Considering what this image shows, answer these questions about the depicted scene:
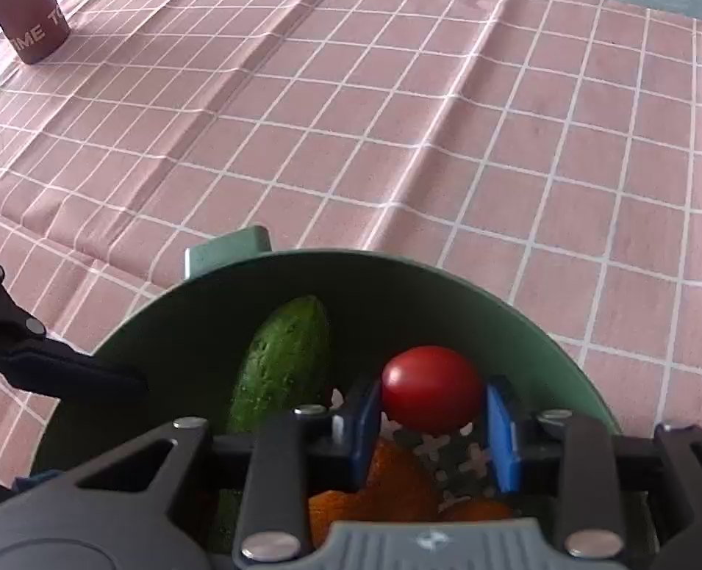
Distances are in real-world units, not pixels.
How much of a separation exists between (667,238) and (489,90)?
0.479 ft

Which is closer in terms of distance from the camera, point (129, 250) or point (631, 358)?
point (631, 358)

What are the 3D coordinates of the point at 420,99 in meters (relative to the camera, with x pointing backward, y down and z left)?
(-0.326, -0.115, -0.041)

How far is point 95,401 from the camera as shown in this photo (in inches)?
6.93

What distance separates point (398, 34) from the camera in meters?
0.371

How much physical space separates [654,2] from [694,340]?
1125 mm

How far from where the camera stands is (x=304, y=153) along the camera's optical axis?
1.055 feet

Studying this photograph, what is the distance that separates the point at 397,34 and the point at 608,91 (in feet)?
0.519

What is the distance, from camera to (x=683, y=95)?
0.286 meters

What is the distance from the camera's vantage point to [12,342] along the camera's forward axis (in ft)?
0.477

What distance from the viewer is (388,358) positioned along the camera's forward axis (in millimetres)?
196

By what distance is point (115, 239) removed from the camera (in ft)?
1.037

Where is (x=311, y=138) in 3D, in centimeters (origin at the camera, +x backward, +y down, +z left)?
(-32.8, -8.8, 2.5)

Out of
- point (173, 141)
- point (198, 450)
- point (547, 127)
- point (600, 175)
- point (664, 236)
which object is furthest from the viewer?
point (173, 141)

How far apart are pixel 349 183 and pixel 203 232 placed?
0.087m

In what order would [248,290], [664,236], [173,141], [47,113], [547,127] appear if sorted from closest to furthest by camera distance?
[248,290] → [664,236] → [547,127] → [173,141] → [47,113]

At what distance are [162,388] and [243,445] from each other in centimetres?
11.6

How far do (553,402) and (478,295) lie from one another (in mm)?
39

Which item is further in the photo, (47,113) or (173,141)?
(47,113)

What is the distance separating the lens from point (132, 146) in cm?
36.8

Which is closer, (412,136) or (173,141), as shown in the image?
(412,136)

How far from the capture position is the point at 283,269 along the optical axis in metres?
0.183

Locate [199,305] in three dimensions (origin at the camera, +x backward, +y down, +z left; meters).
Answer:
(-0.188, 0.007, 0.053)
